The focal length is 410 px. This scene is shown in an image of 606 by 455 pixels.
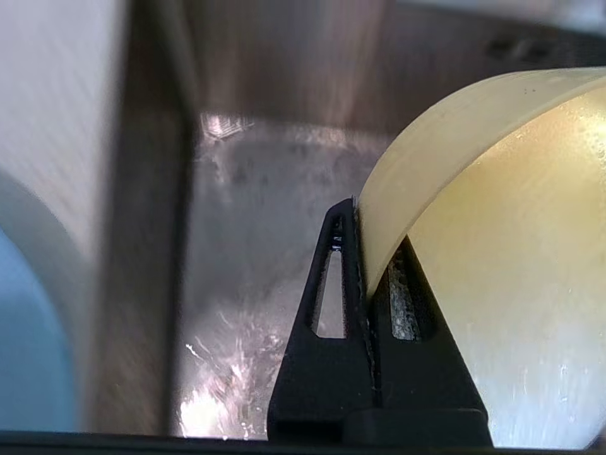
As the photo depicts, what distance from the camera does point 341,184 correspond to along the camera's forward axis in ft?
1.420

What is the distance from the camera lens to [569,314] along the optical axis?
150 mm

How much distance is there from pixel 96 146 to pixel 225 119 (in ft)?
0.741

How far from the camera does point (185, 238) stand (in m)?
0.392

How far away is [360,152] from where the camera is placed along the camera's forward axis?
44.0cm

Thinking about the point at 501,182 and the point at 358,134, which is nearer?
the point at 501,182

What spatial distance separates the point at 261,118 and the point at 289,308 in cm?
19.1

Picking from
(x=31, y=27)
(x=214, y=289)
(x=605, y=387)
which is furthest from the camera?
(x=214, y=289)

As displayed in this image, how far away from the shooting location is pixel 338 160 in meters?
0.435

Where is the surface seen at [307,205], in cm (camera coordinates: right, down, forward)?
(0.5, -2.3, 42.3)

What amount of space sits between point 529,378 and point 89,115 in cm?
22.2

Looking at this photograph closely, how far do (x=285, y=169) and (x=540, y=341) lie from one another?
1.017 feet

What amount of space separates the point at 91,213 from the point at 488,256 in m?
0.173

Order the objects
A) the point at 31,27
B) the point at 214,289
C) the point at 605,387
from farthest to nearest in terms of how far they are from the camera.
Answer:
1. the point at 214,289
2. the point at 31,27
3. the point at 605,387

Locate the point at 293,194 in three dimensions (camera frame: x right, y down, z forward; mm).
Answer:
(-9, -34, 421)

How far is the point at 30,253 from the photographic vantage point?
0.182 meters

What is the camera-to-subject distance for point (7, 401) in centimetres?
16.7

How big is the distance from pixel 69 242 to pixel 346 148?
30.6 cm

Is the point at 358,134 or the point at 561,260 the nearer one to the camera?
the point at 561,260

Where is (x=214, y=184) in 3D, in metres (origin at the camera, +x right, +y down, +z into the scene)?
(-0.086, -0.042, 0.406)

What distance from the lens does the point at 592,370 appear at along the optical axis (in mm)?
146

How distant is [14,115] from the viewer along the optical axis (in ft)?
0.629

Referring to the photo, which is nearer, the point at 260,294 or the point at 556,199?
the point at 556,199
